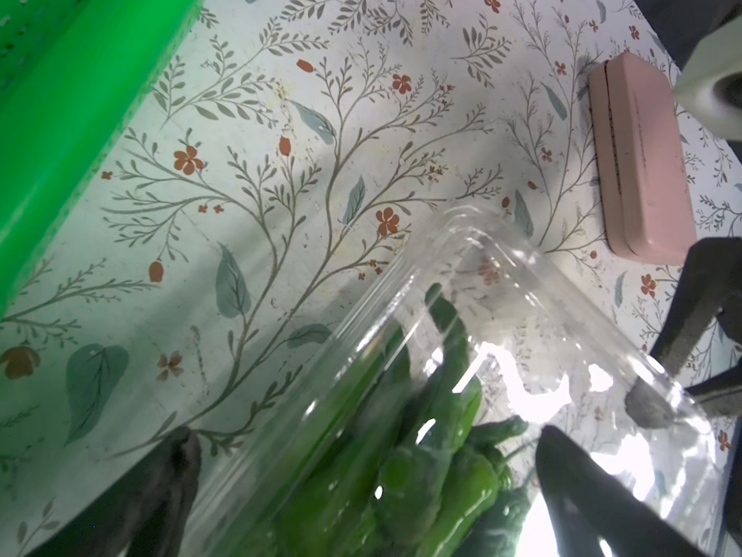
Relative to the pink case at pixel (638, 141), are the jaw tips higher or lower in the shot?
The jaw tips are lower in the shot.
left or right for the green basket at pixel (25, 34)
Left!
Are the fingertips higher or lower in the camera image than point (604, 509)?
The fingertips are higher in the camera image.
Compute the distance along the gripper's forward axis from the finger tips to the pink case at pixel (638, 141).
Roughly 0.209 metres ahead of the tips.
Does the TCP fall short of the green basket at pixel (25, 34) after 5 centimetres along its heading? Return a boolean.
True
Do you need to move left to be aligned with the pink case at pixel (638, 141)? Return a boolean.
False
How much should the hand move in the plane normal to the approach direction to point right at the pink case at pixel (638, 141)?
Shift 0.211 metres right and 0.035 metres up.
